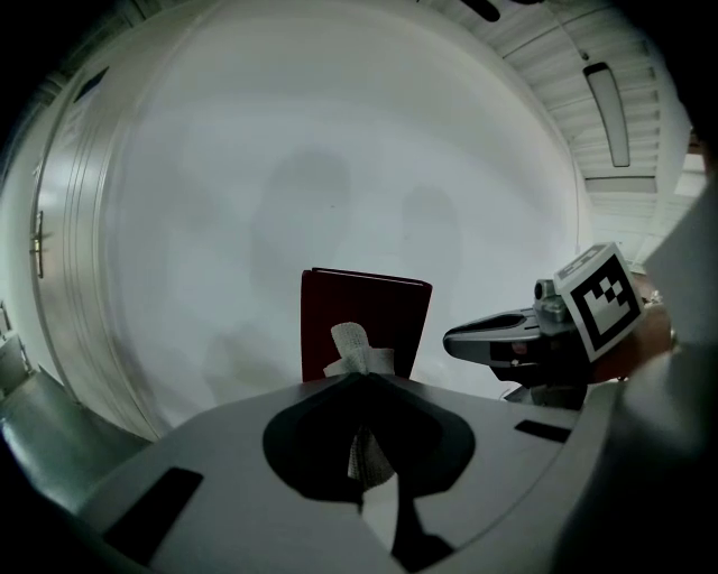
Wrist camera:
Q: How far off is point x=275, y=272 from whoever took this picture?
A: It's about 0.347 m away.
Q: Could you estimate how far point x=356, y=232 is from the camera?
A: The depth is 0.379 m.
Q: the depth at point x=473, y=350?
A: I'd estimate 0.140 m.
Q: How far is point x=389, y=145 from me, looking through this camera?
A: 0.353 m from the camera.
